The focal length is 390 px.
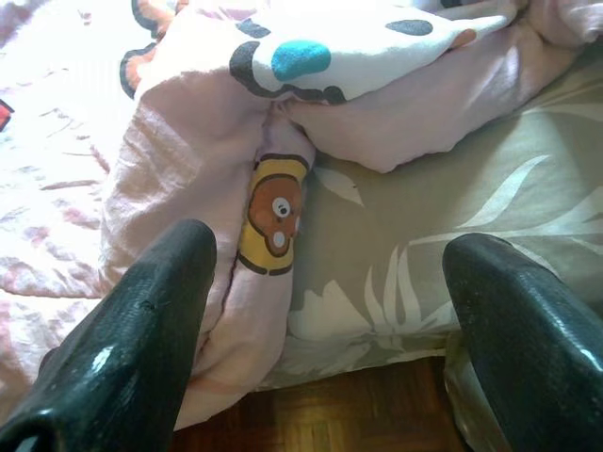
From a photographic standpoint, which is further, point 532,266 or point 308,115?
point 308,115

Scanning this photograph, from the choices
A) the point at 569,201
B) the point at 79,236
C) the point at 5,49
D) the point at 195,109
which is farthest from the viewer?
the point at 5,49

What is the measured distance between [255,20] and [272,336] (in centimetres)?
18.5

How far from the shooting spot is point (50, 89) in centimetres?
35.7

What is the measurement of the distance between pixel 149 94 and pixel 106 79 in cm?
20.1

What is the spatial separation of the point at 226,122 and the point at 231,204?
0.149 ft

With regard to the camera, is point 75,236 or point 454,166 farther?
point 75,236

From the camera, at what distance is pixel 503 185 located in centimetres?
23.0

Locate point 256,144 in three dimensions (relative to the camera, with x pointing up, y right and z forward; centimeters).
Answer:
(4.7, -2.6, 21.9)

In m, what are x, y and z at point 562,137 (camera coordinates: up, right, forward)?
(0.054, 0.159, 0.226)

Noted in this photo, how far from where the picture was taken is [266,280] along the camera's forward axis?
0.729 ft

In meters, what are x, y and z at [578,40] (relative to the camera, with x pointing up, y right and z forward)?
(0.107, 0.160, 0.213)

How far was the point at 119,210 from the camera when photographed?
0.20m

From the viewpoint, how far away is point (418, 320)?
0.817ft

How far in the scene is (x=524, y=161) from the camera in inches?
9.03

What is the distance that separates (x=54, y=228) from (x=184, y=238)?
0.26 meters

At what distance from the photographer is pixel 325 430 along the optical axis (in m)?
0.60

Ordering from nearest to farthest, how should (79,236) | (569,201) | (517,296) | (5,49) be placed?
(517,296)
(569,201)
(79,236)
(5,49)

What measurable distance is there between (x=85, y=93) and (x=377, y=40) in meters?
0.28

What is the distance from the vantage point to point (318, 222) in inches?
10.01

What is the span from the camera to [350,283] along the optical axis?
0.25 metres

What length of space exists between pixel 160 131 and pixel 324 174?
0.11m

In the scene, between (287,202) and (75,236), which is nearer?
(287,202)
